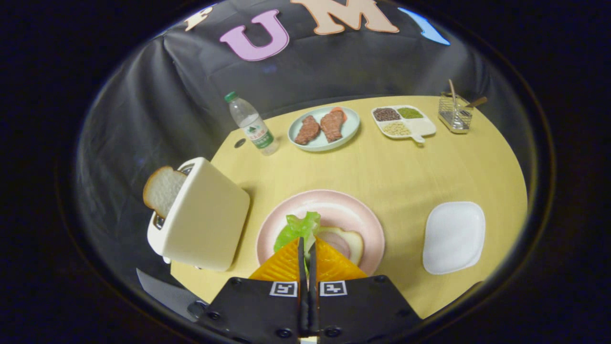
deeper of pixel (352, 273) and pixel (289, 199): pixel (289, 199)
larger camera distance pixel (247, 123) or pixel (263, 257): pixel (247, 123)
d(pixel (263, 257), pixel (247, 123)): 0.34 m
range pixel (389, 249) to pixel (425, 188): 0.15 m
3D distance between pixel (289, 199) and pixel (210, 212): 0.15 m
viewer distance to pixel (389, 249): 0.20 m
